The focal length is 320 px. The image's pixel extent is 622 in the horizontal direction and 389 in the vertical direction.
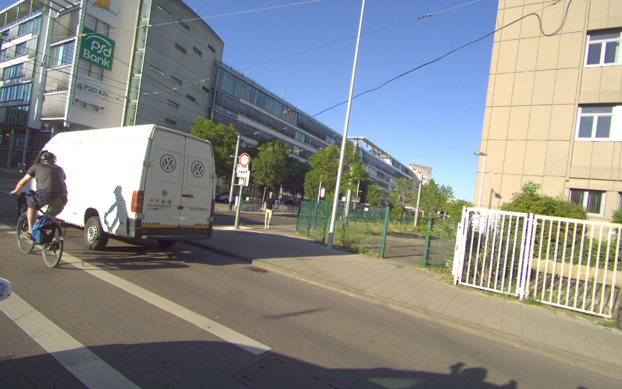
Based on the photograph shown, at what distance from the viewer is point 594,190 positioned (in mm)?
20094

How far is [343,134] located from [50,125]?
4924cm

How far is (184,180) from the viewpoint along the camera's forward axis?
6.40 metres

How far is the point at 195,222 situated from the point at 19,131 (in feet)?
207

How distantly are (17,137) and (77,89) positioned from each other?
2046 centimetres

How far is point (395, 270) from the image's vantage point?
9.02 metres

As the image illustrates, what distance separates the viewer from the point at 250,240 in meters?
11.0

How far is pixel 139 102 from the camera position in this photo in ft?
129

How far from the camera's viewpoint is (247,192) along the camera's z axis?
59445 millimetres

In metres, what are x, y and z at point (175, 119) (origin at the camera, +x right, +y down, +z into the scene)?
(-19.02, -11.16, 44.25)

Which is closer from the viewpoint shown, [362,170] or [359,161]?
[362,170]

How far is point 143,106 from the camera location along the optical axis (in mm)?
39786

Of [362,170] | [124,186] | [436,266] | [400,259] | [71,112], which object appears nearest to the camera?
[124,186]

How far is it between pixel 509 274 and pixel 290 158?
52.4 meters

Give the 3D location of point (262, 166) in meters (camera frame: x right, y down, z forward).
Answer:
(-6.07, -4.26, 38.98)

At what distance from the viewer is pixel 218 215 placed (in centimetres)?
715

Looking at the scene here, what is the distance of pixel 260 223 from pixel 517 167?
58.6ft

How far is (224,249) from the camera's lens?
28.4ft

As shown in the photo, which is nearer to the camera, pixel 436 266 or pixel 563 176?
pixel 436 266

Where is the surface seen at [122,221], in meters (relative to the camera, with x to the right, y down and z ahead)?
(-3.58, 0.34, 6.02)

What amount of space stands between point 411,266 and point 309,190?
1557 inches

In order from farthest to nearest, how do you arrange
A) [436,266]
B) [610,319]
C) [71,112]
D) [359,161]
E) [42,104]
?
[42,104], [71,112], [359,161], [436,266], [610,319]
